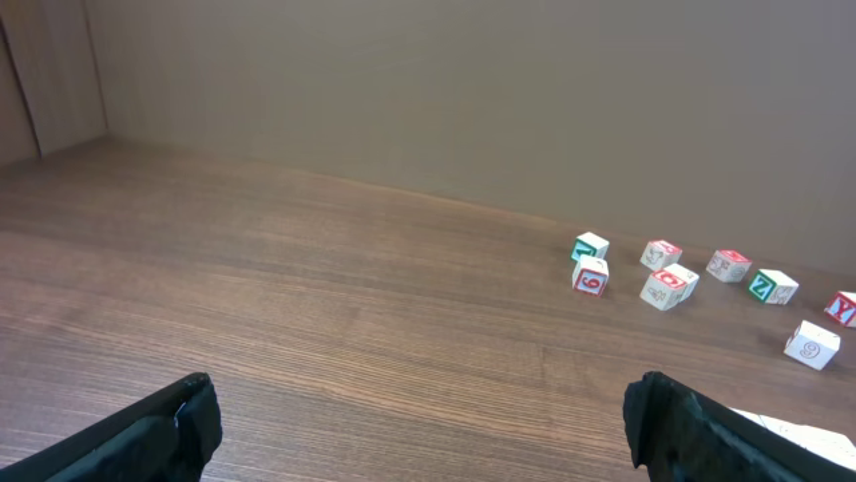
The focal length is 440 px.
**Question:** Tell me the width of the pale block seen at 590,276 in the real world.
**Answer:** Approximately 36 mm.

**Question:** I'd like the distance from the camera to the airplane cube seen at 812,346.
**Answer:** Approximately 413 mm.

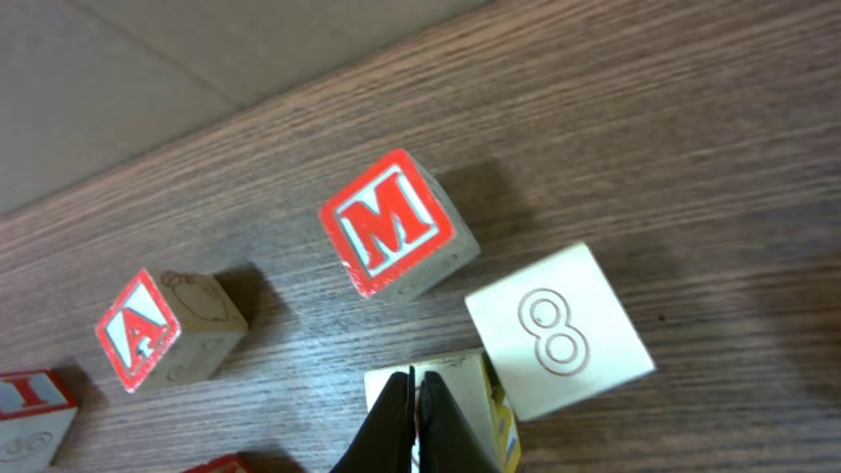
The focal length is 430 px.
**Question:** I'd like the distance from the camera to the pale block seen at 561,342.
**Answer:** Approximately 91 mm.

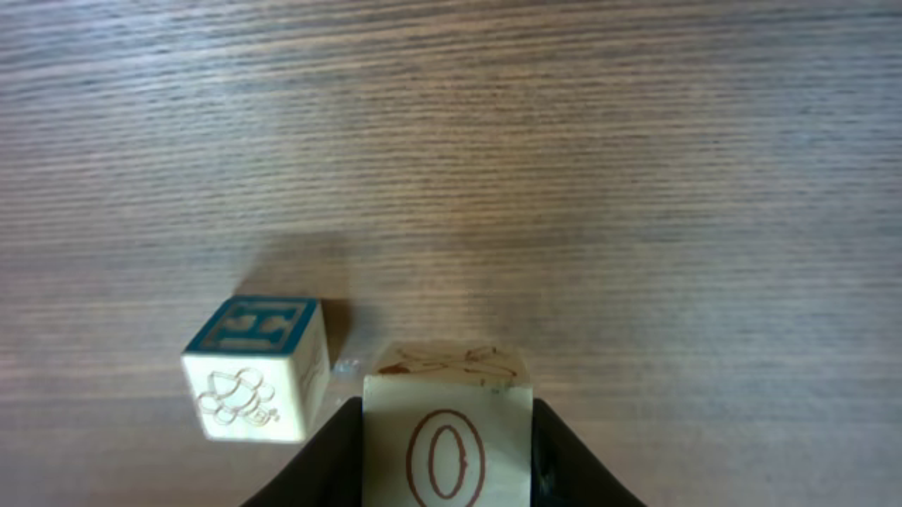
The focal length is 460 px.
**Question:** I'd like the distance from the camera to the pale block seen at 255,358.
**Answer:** Approximately 117 mm.

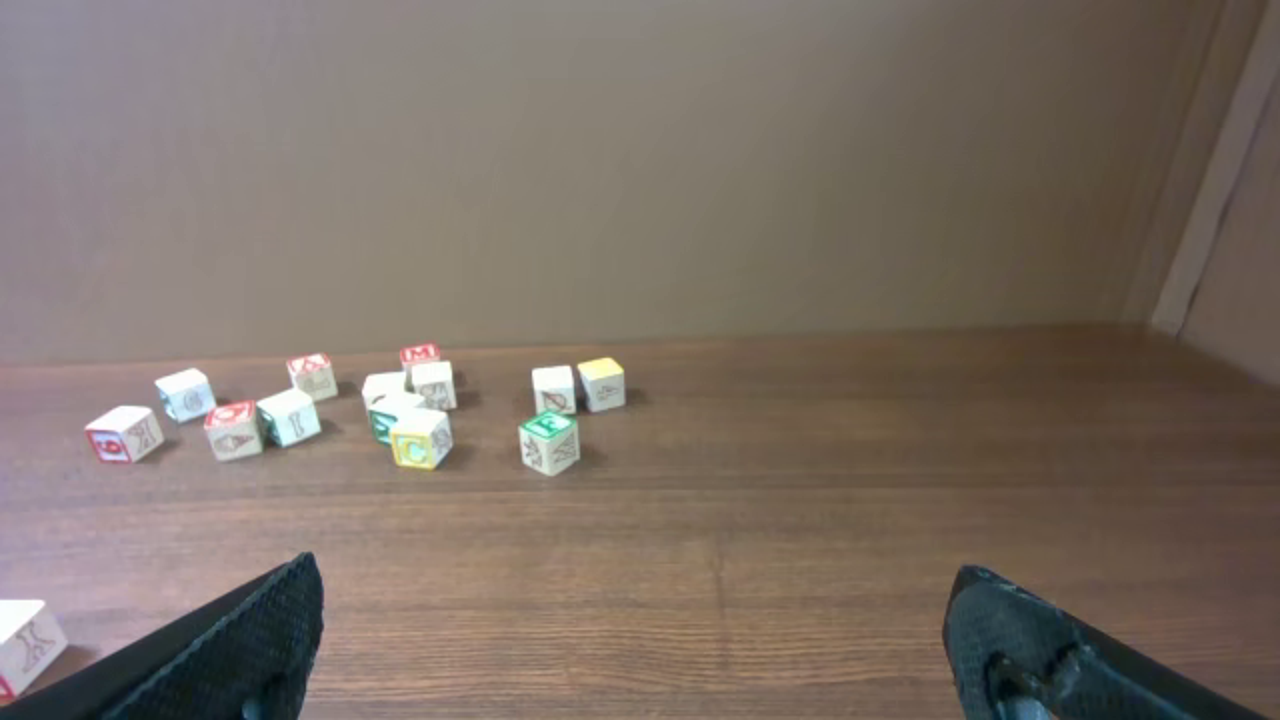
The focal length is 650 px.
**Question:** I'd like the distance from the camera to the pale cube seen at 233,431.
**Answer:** Approximately 462 mm.

